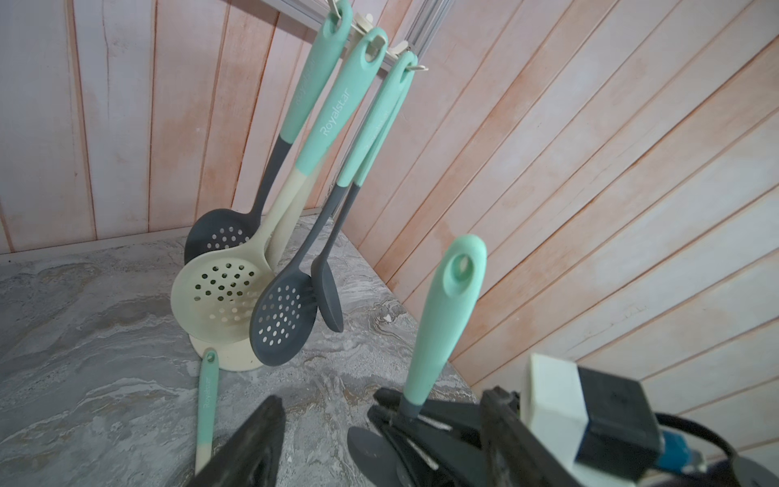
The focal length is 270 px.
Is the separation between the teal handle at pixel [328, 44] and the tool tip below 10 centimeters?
no

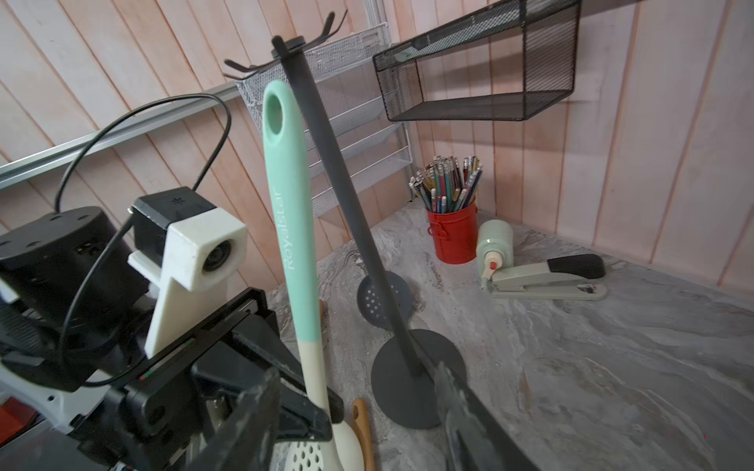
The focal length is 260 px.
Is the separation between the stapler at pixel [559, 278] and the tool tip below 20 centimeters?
no

